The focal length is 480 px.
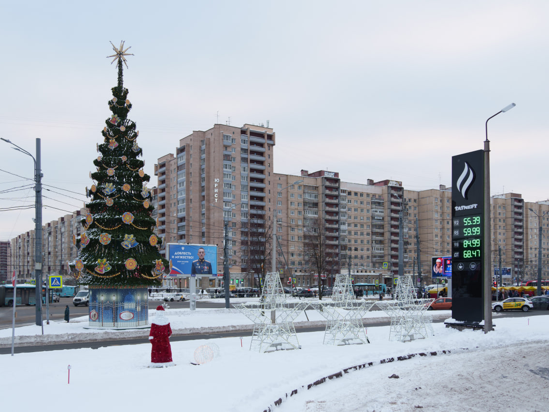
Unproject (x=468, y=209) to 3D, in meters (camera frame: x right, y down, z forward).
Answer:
(8.47, 0.17, 20.78)

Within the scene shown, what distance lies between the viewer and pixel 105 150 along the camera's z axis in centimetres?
2555

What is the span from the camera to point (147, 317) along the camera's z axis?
2591 cm

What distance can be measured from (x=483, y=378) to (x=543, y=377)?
1.65m

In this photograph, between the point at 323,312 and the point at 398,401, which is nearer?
the point at 398,401

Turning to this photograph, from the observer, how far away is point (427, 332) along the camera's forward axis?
19856 millimetres

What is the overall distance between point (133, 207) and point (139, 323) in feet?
20.3

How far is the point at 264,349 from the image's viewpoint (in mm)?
15625

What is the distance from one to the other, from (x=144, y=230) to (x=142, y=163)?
3.76 meters

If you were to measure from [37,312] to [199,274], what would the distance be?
1468cm

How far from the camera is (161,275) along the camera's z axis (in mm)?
25956

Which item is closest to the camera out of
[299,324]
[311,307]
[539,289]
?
[299,324]

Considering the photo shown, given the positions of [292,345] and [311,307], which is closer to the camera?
[292,345]

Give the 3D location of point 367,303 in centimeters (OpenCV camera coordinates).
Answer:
(350, 367, 1795)

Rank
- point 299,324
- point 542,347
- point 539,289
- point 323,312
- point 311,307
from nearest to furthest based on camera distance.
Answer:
point 542,347, point 323,312, point 299,324, point 311,307, point 539,289

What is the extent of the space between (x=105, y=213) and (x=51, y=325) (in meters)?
6.86

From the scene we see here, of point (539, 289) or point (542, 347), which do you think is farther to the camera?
point (539, 289)

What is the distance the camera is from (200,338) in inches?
875

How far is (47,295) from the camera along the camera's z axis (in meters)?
25.5

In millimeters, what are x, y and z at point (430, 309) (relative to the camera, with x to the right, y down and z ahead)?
(13963, 9254, 42524)

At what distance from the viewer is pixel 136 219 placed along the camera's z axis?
25.4 m

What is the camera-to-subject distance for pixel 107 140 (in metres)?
25.7

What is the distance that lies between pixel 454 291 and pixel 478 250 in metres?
2.11
